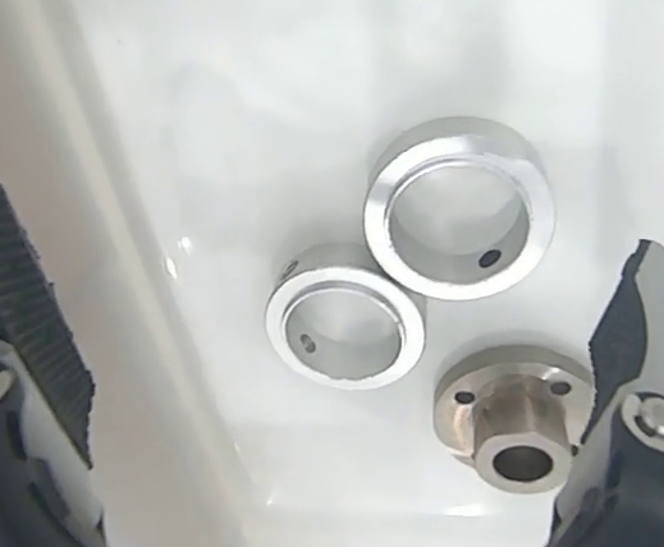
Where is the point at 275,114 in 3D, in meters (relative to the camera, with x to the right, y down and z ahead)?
(-0.015, -0.044, 0.166)

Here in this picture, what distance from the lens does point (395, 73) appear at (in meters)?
0.154

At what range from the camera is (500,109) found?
0.156 meters

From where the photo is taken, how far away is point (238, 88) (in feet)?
0.533

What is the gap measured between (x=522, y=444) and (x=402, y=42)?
0.411 feet

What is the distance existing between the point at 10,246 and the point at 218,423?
0.152 metres

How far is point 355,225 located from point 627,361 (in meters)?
0.095

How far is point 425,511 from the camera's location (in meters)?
0.257

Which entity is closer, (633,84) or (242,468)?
(633,84)

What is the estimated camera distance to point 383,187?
0.532ft

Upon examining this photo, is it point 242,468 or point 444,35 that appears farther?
point 242,468

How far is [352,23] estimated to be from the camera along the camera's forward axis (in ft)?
0.487

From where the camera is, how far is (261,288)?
20.2cm

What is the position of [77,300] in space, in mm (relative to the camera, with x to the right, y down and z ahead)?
(-72, 8, 173)

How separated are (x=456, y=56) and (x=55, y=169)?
114 mm

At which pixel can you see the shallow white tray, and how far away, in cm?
(97, 132), 17.5 cm

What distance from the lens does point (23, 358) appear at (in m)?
0.090

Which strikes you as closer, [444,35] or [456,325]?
[444,35]
